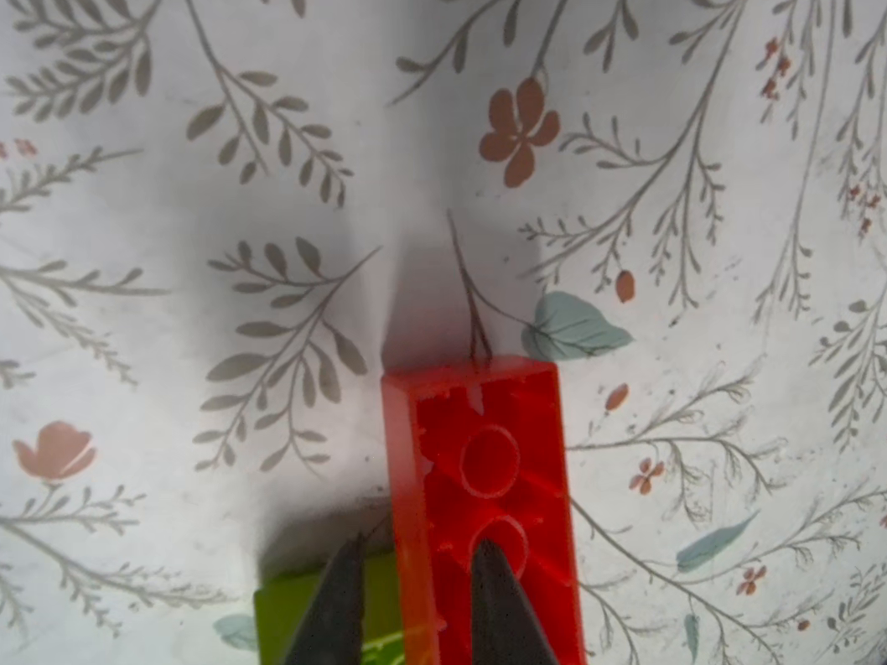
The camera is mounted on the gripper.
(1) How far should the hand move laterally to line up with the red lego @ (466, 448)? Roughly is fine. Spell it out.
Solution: One centimetre right.
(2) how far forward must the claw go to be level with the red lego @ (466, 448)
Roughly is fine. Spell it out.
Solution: Two centimetres.
